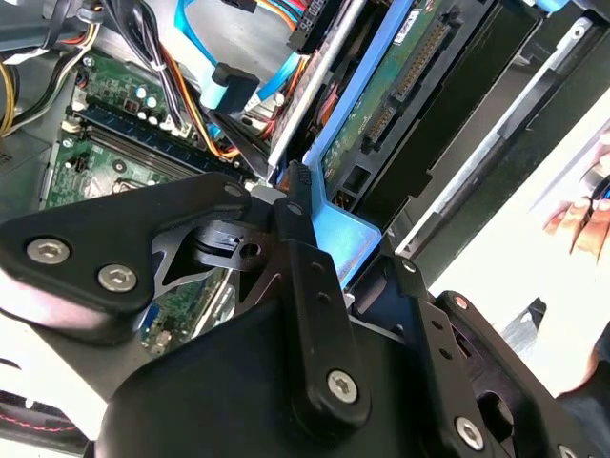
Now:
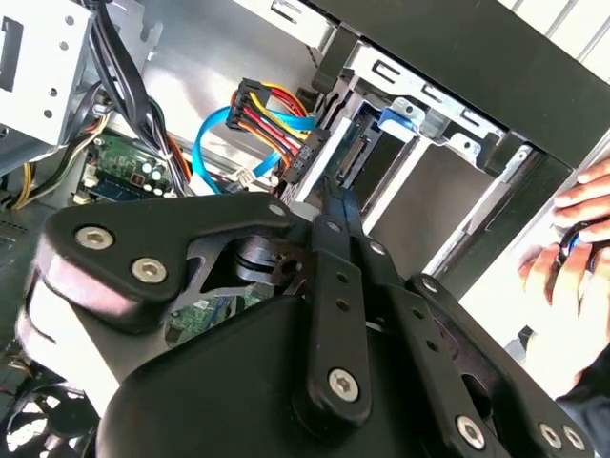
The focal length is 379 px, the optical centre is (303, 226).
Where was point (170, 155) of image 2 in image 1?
[163, 65]
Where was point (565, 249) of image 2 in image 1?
[597, 202]
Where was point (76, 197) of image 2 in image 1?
[65, 124]
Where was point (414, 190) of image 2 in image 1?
hidden
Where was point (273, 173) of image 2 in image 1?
[278, 92]
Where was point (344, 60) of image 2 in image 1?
out of view
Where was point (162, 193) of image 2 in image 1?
[157, 122]
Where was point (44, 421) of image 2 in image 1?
hidden
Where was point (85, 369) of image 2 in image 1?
on the gripper
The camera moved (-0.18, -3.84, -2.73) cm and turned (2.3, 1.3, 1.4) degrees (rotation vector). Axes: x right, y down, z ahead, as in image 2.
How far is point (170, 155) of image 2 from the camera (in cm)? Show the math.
Same point in image 1: (163, 65)
Lens distortion: small
Without the rotation = (163, 65) rotated by (-2.3, -1.3, -1.4) degrees = (152, 85)
Shift in y = 85 - 155 = -70 px
Pixels from centre = 85 - 226 = -141 px
Depth = (focal length · move down - pixels from centre · move ahead) / shift = (379 · (-3.84) - (-141) · (-2.73)) / (-70) = (-1455.36 - 384.93) / (-70) = -1840.29 / (-70) = 26.3 cm
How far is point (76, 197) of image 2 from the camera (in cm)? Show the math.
Same point in image 1: (65, 124)
Lens distortion: small
Without the rotation = (65, 124) rotated by (-2.3, -1.3, -1.4) degrees = (53, 145)
Shift in y = 145 - 197 = -52 px
Pixels from centre = 145 - 226 = -81 px
Depth = (focal length · move down - pixels from centre · move ahead) / shift = (379 · (-3.84) - (-81) · (-2.73)) / (-52) = (-1455.36 - 221.13) / (-52) = -1676.49 / (-52) = 32.2 cm
